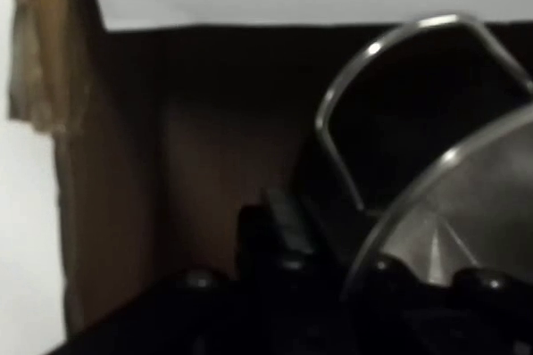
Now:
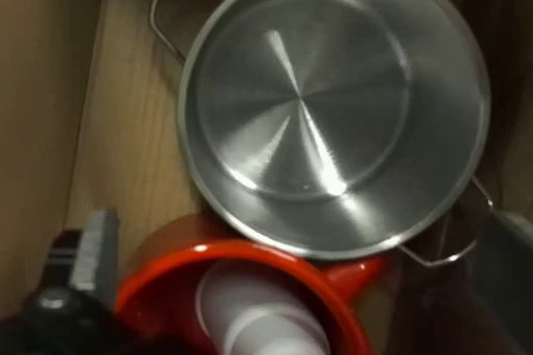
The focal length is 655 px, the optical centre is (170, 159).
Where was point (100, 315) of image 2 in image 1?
on the gripper
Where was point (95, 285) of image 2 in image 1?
on the gripper
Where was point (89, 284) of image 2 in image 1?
on the gripper
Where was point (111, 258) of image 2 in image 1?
on the gripper
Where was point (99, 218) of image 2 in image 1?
on the gripper
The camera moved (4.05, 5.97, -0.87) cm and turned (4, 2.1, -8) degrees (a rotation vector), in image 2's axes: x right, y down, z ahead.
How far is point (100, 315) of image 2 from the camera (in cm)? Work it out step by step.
Same point in image 1: it moves with the camera, so can't triangulate
Depth ≈ 11.1 cm
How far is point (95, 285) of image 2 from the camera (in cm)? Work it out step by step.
Same point in image 1: it moves with the camera, so can't triangulate
Depth ≈ 12.3 cm
